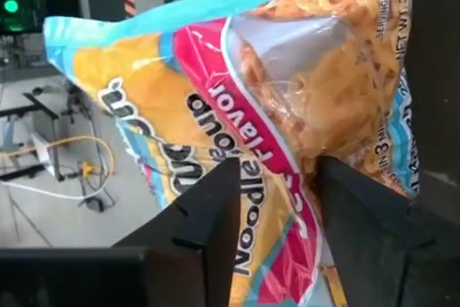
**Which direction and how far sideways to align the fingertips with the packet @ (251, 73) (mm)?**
Left by 8 mm

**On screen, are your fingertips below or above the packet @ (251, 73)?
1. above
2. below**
2. below

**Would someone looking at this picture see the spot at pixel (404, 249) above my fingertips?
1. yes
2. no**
2. no

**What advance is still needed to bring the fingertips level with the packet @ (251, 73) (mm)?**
5 mm

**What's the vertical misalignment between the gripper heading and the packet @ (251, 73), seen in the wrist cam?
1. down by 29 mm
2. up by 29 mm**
2. up by 29 mm

